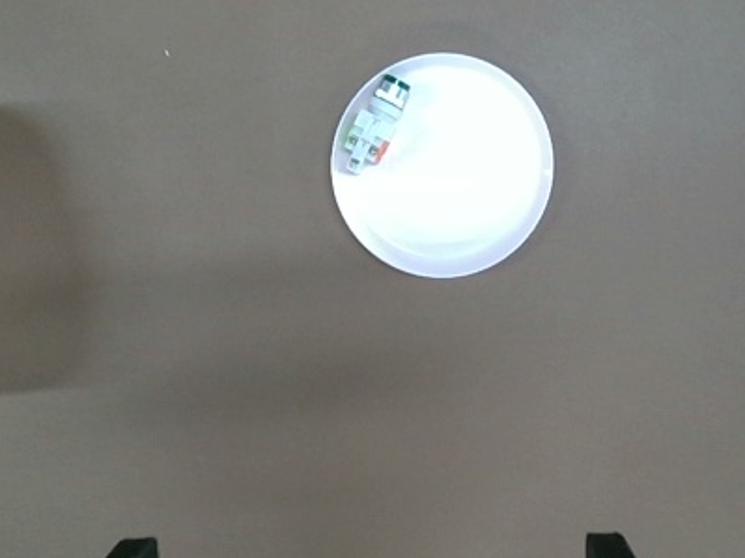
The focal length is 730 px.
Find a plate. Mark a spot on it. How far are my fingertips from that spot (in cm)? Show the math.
Where the fingertips would meet: pixel (373, 549), depth: about 16.4 cm
Plate: pixel (456, 195), depth: about 61.7 cm
Forward = object depth - fingertip depth = 61.7 - 16.4 = 45.3 cm
Right of the fingertips: about 4.1 cm
Down from the fingertips: about -13.8 cm
Distance = sqrt(forward^2 + right^2 + down^2) = sqrt(45.3^2 + 4.1^2 + (-13.8)^2) = 47.5 cm
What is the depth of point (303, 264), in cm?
63.6
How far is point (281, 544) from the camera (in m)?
0.683
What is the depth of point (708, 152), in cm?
60.6
